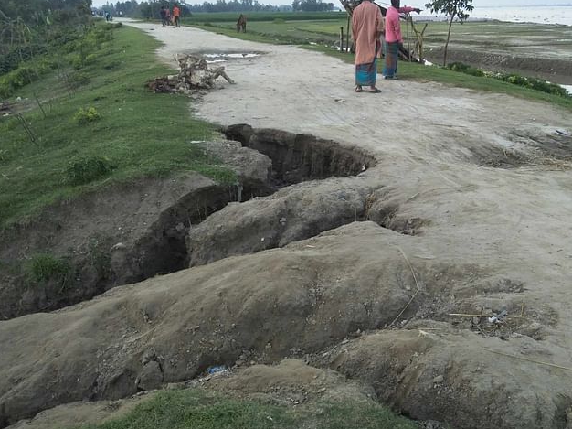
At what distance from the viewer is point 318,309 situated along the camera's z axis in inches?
164

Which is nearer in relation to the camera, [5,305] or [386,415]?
[386,415]

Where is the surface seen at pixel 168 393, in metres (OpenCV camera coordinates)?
(-0.72, 1.10, 3.29)

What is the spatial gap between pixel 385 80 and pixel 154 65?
7137 mm

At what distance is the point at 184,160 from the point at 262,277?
3474 mm

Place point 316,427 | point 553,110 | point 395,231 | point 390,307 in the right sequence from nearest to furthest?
point 316,427, point 390,307, point 395,231, point 553,110

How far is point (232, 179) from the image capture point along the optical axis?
7.11m

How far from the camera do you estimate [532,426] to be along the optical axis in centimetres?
280

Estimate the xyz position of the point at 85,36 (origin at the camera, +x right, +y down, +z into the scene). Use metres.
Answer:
(-12.38, -11.03, 33.24)

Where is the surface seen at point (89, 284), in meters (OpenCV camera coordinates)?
(-2.28, 0.81, 6.24)

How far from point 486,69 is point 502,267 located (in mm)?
22841

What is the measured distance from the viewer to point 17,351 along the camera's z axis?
4.88m

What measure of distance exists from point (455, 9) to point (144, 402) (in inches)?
657

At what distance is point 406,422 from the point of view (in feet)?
9.71

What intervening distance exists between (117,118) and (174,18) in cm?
3037

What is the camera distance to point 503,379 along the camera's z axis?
9.88ft

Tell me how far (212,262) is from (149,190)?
194cm

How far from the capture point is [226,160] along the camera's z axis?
762 centimetres

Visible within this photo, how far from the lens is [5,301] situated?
20.2 feet

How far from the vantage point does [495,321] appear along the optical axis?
364 cm

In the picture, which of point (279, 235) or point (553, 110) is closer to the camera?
point (279, 235)

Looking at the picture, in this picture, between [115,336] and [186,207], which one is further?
[186,207]

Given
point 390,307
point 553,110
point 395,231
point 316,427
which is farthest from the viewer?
point 553,110
